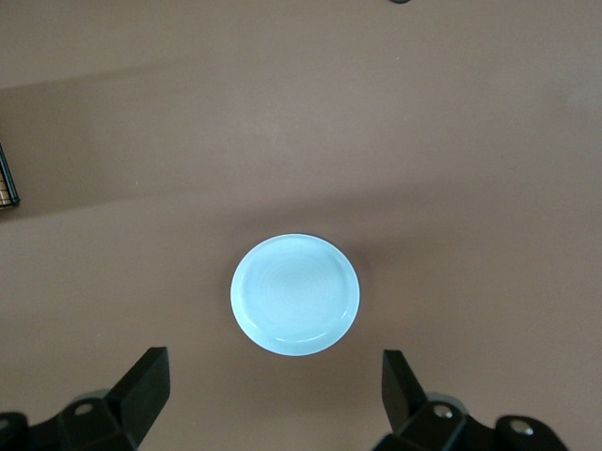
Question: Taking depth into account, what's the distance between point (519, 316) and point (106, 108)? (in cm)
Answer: 66.8 cm

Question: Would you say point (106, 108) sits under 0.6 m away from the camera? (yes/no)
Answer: yes

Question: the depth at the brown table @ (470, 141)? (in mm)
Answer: 502 mm

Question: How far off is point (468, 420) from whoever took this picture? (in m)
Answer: 0.103 m

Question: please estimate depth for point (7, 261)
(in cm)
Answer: 53.4 cm

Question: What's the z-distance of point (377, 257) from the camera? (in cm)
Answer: 53.0 cm

